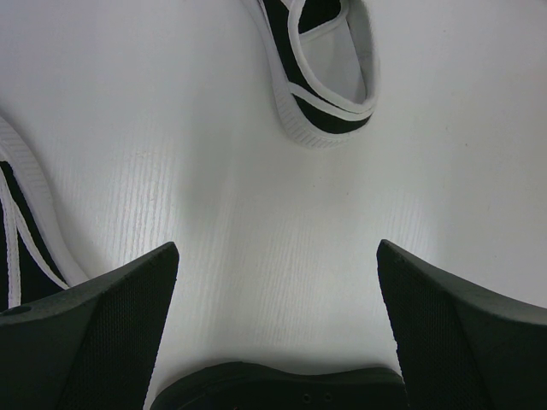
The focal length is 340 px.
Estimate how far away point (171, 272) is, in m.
0.140
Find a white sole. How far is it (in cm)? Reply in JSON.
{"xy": [15, 153], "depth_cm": 24.0}
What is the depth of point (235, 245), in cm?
29.8
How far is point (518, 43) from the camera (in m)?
0.346
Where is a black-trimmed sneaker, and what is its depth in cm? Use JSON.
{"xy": [321, 115], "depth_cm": 23.9}
